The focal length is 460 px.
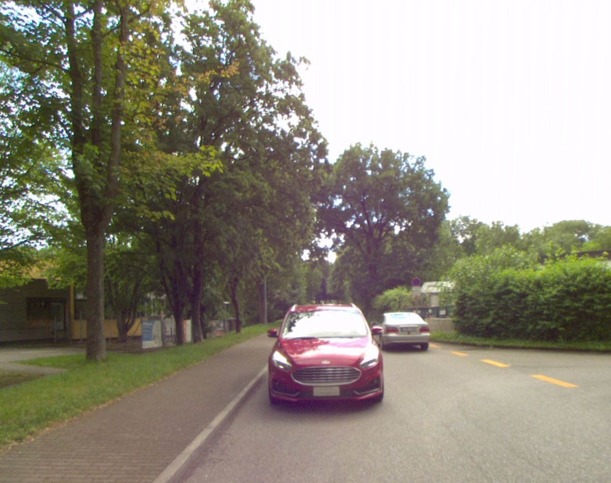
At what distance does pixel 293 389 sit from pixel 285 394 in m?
0.17

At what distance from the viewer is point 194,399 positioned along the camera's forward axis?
7837mm

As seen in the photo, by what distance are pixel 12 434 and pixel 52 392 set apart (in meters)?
2.93

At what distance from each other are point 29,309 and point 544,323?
107ft

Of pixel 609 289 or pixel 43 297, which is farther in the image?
pixel 43 297

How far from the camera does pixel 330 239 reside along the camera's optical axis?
49678 mm

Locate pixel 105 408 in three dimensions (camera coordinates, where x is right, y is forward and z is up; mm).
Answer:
(-3085, 6911, -2586)

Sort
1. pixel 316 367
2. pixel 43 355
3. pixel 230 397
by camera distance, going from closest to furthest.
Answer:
pixel 316 367, pixel 230 397, pixel 43 355

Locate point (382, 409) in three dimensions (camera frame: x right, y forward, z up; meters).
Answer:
(1.28, 7.16, -2.74)

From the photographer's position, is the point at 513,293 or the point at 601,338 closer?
the point at 601,338

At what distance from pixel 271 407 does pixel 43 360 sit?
715 inches

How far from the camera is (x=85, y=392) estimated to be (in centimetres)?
793

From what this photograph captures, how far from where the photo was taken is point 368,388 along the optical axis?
22.4 ft

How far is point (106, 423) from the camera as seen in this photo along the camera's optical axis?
20.3ft

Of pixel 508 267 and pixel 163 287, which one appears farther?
pixel 163 287

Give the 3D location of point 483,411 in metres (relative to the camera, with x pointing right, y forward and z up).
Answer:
(2.78, 6.75, -2.62)

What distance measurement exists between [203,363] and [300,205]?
23.3ft

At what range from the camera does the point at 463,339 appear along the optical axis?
1791cm

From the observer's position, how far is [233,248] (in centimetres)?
1607

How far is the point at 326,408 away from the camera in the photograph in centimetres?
732

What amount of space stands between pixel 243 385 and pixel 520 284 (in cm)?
1183

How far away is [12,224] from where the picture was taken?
56.0 feet

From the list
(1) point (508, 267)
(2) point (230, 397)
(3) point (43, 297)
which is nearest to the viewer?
(2) point (230, 397)
